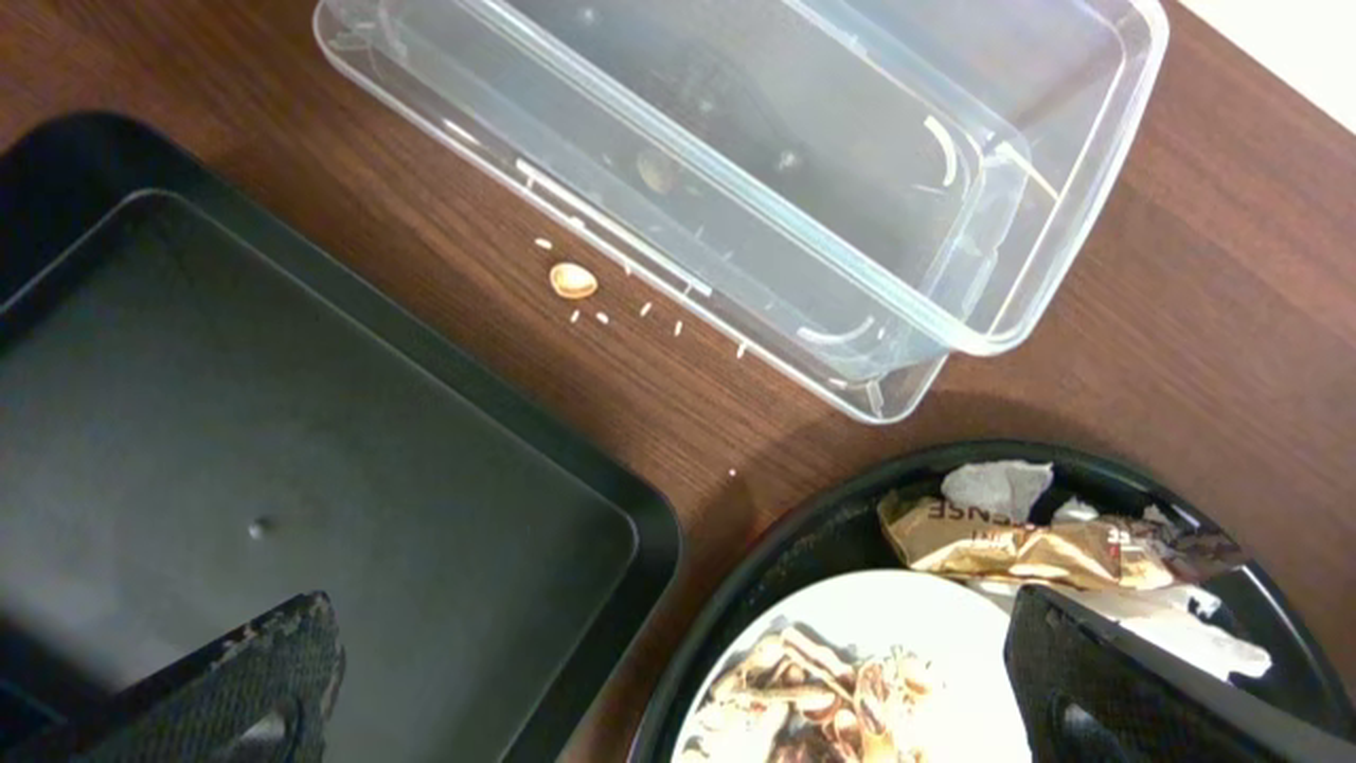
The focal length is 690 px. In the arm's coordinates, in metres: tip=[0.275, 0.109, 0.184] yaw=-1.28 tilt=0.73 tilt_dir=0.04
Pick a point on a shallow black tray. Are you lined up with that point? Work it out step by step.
Shallow black tray: pixel (318, 424)
Going straight down, the gripper lands at: (575, 578)
Gap right in the image ≈ -0.103 m
Gap up in the image ≈ 0.059 m
Image right, in the arm's axes = (cos(yaw), sin(yaw)) = (cos(-1.28), sin(-1.28)) = (0.287, -0.958)
Image up, in the arm's axes = (-sin(yaw), cos(yaw)) = (0.958, 0.287)
Move = gap right × image right + gap up × image up = -0.103 × (0.287, -0.958) + 0.059 × (0.958, 0.287) = (0.027, 0.116) m
Target = tip + move = (0.275, 0.109) + (0.027, 0.116) = (0.302, 0.225) m
Distance to move = √(0.027² + 0.116²) = 0.119 m
Lined up (within 0.02 m)? 0.119 ≥ 0.02, so no
